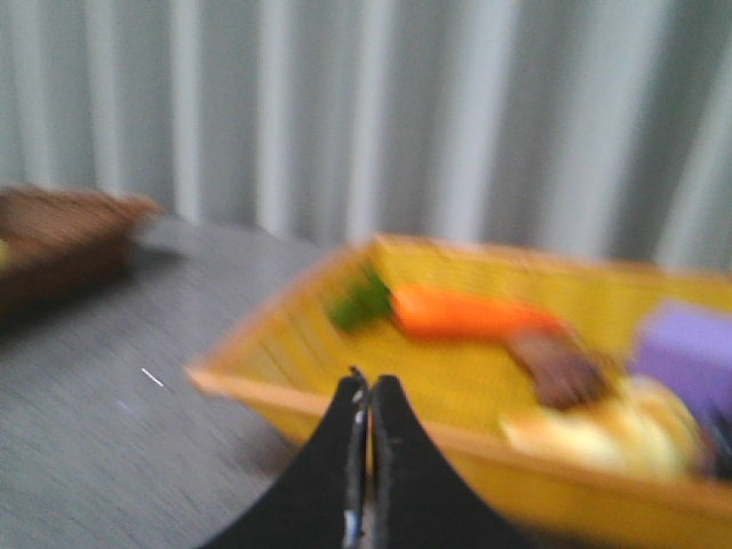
Judging by the image, how wide do you think the orange carrot is? Reply in plain English.
Answer:
Just about 3.5 cm.
Please estimate how far the orange carrot at pixel x=428, y=313 lies from the yellow basket at pixel x=280, y=363. Reply in plain English.
Answer:
~14.0 cm
distance camera the orange carrot
Reply in plain English.
Answer:
45.0 cm or so.
longest dimension the orange carrot
Reply in plain English.
Answer:
It's about 13.1 cm long.
